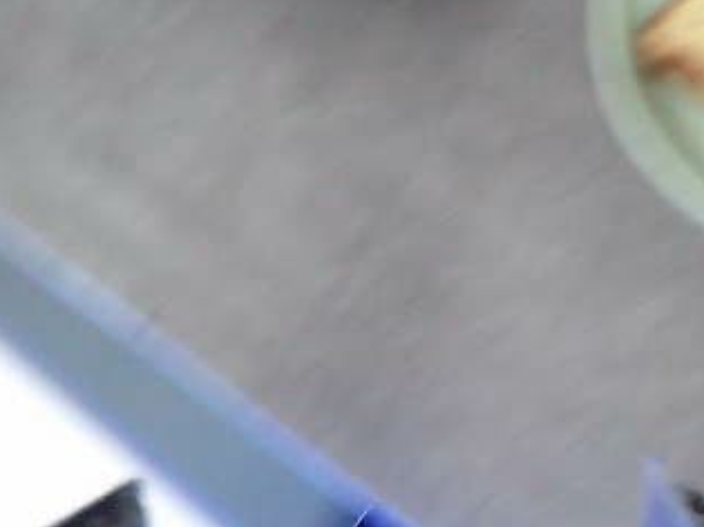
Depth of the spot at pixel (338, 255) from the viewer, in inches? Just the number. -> 15.5
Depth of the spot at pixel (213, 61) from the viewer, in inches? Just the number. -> 17.8
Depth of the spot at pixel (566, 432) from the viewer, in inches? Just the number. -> 13.1
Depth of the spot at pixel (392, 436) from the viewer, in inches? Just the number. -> 14.3
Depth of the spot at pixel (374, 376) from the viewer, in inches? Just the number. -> 14.7
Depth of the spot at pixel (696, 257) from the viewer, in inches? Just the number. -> 13.0
